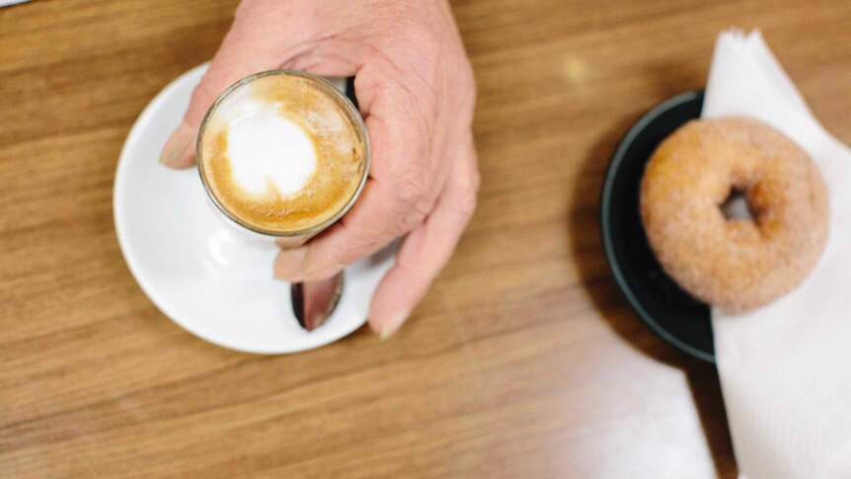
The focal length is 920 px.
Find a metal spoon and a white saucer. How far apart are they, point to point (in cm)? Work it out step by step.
Metal spoon: pixel (316, 300), depth ≈ 42.4 cm
White saucer: pixel (213, 250), depth ≈ 43.9 cm
Offset across the image ≈ 5.5 cm
Depth offset = 43.9 − 42.4 = 1.5 cm
Total distance = √(offset across the image² + depth offset²) = √(5.5² + 1.5²) = 5.7 cm
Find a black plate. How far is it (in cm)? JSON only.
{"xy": [634, 241], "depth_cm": 45.7}
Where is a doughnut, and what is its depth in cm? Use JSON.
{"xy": [723, 239], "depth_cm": 42.9}
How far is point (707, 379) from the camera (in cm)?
46.2
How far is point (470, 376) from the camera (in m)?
0.453
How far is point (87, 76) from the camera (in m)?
0.442
